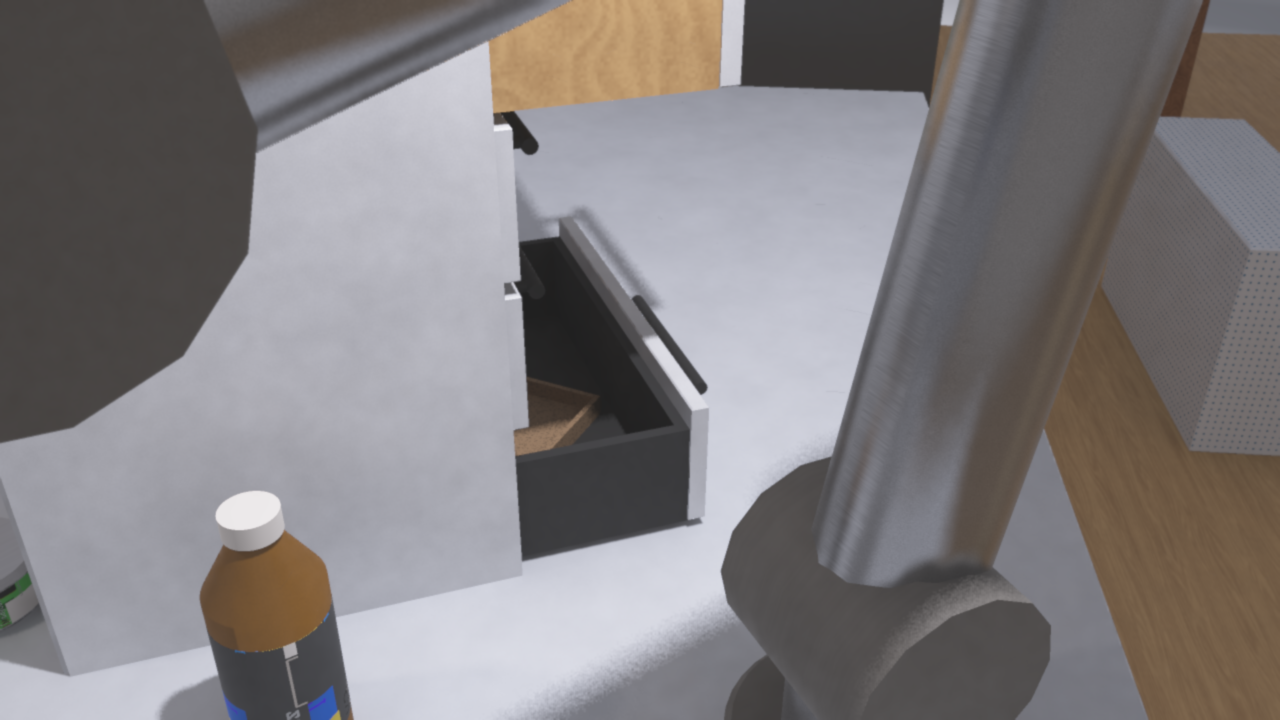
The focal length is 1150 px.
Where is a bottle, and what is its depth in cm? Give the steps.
Pixel: (272, 619)
Opposite edges: (205, 622), (332, 600)
Span in pixels = sqrt((332 - 205)^2 + (622 - 600)^2) = 129 px
Physical span: about 6.0 cm
Distance from the camera = focal length * physical span / span in pixels = 1150 * 6.0 / 129 = 53.5 cm
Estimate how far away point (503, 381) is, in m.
0.67
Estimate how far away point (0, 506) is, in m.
0.81
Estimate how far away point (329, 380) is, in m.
0.63
